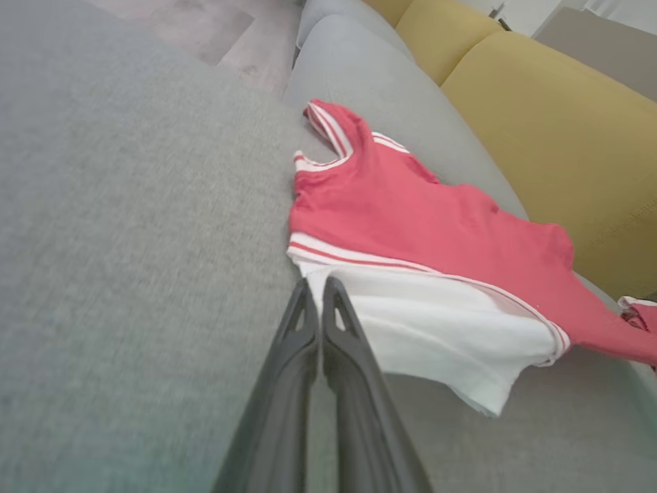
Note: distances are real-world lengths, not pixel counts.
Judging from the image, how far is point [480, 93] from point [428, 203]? ~46.3 inches
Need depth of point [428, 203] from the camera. ~11.2 inches
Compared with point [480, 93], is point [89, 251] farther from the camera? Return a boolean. false
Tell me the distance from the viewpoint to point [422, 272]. ~7.9 inches
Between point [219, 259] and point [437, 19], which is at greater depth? point [437, 19]
